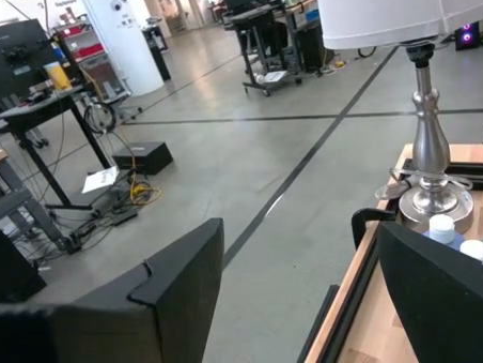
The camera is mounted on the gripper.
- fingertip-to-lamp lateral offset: right: 0.114 m
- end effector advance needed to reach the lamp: 0.338 m
